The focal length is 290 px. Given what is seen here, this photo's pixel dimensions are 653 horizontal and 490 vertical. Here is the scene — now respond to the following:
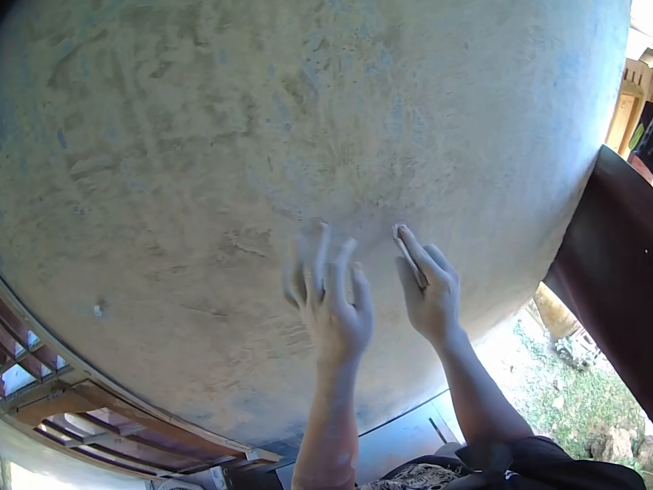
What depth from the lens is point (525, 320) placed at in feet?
7.01

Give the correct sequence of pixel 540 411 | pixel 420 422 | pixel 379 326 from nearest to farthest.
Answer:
pixel 379 326 → pixel 420 422 → pixel 540 411

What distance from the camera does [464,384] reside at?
33.0 centimetres

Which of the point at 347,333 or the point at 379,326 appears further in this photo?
the point at 379,326

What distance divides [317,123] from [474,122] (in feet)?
0.68

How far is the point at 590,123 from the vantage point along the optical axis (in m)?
0.38

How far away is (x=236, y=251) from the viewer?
1.062 feet

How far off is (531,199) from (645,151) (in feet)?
1.20

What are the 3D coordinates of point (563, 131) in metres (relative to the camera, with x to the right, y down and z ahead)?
(0.417, -0.220, 0.375)

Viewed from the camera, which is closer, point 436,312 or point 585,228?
point 436,312

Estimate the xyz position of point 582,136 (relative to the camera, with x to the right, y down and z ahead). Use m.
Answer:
(0.504, -0.240, 0.397)

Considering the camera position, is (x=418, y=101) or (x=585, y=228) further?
(x=585, y=228)

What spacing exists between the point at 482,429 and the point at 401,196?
1.120 ft

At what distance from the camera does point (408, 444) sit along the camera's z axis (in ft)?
3.87

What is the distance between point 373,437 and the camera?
121.2cm

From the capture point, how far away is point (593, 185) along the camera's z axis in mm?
531

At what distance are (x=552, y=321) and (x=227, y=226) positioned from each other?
269.2 cm

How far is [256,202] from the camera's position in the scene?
296 mm

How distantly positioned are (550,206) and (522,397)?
1.99 metres

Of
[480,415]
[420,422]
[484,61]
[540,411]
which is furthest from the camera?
[540,411]

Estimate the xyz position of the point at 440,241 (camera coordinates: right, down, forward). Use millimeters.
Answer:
(184, -6, 449)

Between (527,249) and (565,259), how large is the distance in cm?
26.2

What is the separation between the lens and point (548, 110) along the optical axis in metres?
0.34
